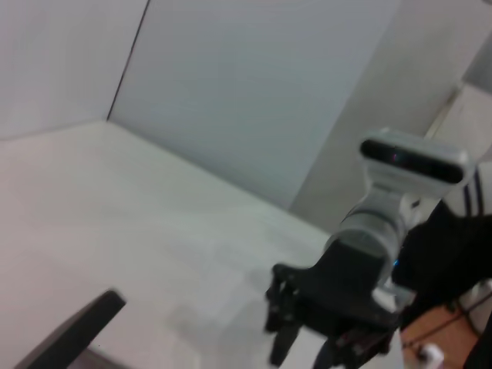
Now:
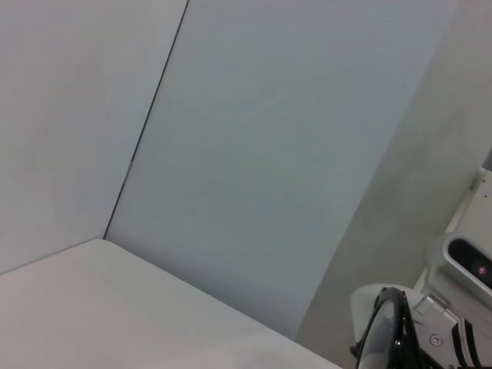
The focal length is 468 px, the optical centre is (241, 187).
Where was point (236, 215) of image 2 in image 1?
[236, 100]
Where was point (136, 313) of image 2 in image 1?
[147, 181]
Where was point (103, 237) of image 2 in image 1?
[106, 120]
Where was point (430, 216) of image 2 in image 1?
[408, 127]
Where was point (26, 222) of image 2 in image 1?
[42, 87]
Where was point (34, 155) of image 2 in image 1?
[51, 17]
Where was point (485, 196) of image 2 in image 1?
[460, 109]
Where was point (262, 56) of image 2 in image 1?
out of view
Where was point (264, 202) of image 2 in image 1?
[263, 88]
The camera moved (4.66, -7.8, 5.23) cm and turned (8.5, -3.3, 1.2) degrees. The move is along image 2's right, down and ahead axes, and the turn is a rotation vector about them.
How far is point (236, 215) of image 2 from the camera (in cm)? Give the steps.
In image 1: (236, 100)
Lens distortion: small
Without the rotation = (236, 100) rotated by (-8.5, 3.3, -1.2) degrees = (262, 170)
Disparity in y = 170 - 215 = -45 px
Pixels from centre = 170 - 187 = -17 px
Depth = (focal length · move down - pixels from centre · move ahead) / disparity = (468 · (-7.8) - (-17) · 5.23) / (-45) = (-3650.4 - (-88.91)) / (-45) = -3561.49 / (-45) = 79.1 cm
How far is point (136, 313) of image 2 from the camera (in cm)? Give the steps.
In image 1: (147, 181)
Lens distortion: small
Without the rotation = (147, 181) rotated by (-8.5, 3.3, -1.2) degrees = (175, 252)
Disparity in y = 252 - 313 = -61 px
Pixels from centre = 252 - 187 = 65 px
Depth = (focal length · move down - pixels from centre · move ahead) / disparity = (468 · (-7.8) - 65 · 5.23) / (-61) = (-3650.4 - 339.95) / (-61) = -3990.35 / (-61) = 65.4 cm
